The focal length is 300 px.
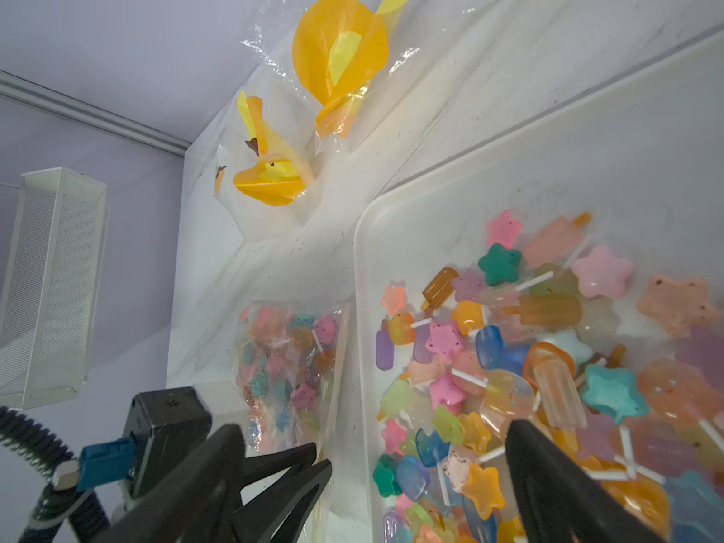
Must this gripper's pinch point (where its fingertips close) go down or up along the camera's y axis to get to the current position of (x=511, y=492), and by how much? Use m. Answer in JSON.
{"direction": "down", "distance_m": 0.050}

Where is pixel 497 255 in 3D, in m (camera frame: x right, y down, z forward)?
(0.077, -0.008, 0.171)

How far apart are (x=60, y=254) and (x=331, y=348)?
0.459 metres

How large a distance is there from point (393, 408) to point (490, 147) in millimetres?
178

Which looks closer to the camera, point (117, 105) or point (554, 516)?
point (554, 516)

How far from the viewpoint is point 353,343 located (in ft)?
0.882

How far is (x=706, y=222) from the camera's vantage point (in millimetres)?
123

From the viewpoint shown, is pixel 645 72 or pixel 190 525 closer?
pixel 190 525

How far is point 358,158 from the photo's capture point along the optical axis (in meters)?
0.286

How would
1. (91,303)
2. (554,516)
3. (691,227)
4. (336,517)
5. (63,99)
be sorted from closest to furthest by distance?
(554,516) < (691,227) < (336,517) < (91,303) < (63,99)

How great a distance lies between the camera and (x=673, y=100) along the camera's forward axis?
133 millimetres

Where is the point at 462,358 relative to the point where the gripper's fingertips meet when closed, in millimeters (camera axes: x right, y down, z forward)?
(58, 1, 89)

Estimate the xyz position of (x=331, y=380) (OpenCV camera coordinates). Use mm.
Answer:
(-27, 91, 277)

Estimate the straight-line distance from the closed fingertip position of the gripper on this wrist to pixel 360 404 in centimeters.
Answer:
16.8

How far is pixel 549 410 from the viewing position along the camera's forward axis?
0.137 meters

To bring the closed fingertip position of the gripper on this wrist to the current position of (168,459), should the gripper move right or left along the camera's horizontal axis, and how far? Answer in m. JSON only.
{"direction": "left", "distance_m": 0.086}

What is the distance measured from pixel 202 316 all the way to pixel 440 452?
0.454 m

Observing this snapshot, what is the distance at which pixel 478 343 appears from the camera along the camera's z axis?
17.6 cm

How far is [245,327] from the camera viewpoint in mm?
385

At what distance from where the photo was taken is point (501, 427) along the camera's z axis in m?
0.155

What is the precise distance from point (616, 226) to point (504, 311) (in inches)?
2.55

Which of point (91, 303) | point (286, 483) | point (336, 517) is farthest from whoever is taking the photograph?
point (91, 303)

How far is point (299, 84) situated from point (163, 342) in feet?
2.007

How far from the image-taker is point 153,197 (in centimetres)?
67.1

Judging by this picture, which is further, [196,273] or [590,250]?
[196,273]

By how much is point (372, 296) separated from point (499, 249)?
11.0cm

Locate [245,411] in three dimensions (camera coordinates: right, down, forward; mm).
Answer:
(-59, 66, 158)
